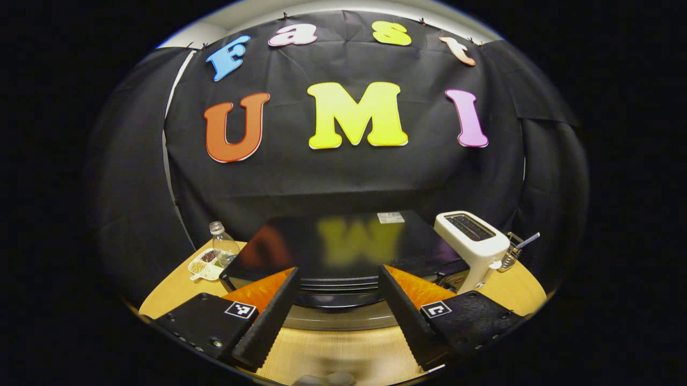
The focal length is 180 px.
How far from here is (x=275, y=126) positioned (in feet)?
1.777

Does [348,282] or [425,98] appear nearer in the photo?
[348,282]

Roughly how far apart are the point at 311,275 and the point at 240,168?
0.576 m

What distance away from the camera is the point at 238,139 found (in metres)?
0.545

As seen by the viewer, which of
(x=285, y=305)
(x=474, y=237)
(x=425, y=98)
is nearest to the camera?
(x=285, y=305)

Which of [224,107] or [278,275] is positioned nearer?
[278,275]

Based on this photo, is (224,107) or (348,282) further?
(224,107)

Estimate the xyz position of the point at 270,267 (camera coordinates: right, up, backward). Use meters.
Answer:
(-0.092, -0.105, -0.192)

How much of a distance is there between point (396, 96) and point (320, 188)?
49.1 centimetres

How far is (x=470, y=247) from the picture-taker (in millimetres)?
239

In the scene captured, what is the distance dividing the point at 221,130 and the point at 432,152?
829 mm

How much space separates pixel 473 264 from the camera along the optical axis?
226 millimetres

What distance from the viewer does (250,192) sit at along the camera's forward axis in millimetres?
597

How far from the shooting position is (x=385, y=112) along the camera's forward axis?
537mm

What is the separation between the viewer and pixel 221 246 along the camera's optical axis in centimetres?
28.3

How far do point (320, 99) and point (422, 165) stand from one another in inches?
18.08

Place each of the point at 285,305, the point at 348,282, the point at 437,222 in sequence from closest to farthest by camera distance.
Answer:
the point at 285,305 → the point at 348,282 → the point at 437,222

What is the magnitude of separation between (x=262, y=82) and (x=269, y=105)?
0.146m

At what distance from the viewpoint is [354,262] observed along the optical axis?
20.2 cm

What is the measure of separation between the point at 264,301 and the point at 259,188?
58.9 centimetres

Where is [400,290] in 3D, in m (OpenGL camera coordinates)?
(0.039, -0.071, -0.093)

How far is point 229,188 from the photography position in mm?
589

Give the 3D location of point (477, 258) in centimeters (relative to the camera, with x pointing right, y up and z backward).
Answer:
(24.8, -12.8, -21.7)
